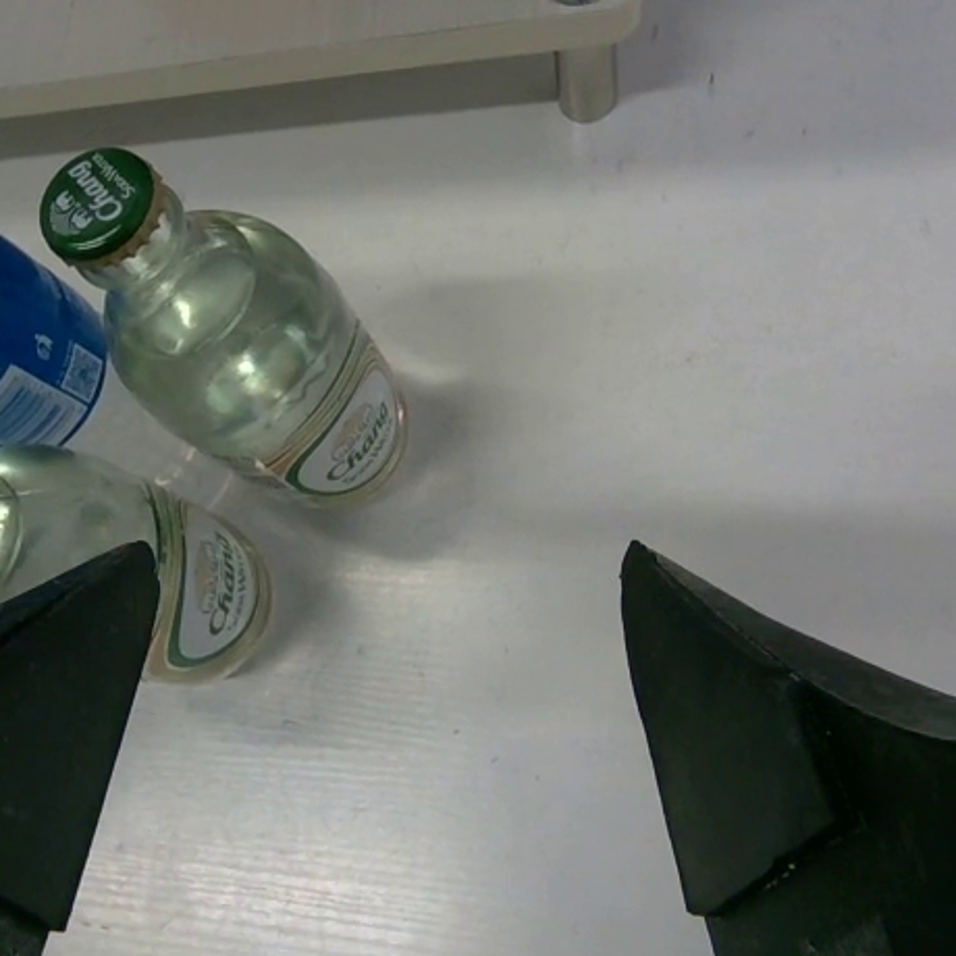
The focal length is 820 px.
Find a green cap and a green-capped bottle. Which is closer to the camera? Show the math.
Green cap: pixel (98, 206), depth ≈ 16.9 cm
Green-capped bottle: pixel (237, 341), depth ≈ 20.1 cm
Compare the depths: 16.9 < 20.1
Closer: green cap
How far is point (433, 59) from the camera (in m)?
0.303
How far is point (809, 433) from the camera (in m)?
0.283
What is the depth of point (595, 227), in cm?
32.5
